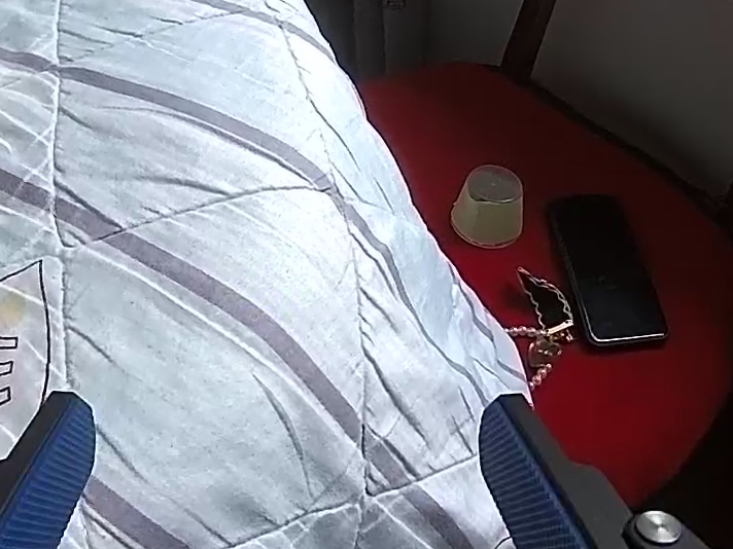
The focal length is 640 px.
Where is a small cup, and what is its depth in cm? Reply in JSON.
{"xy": [487, 216], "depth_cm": 50.9}
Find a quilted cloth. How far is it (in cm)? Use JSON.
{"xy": [172, 220], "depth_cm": 20.3}
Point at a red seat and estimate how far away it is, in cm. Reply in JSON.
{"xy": [630, 415], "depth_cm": 41.0}
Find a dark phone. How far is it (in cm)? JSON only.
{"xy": [618, 308], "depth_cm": 45.3}
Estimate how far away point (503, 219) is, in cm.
50.8
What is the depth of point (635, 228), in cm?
50.3
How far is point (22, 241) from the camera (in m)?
0.203
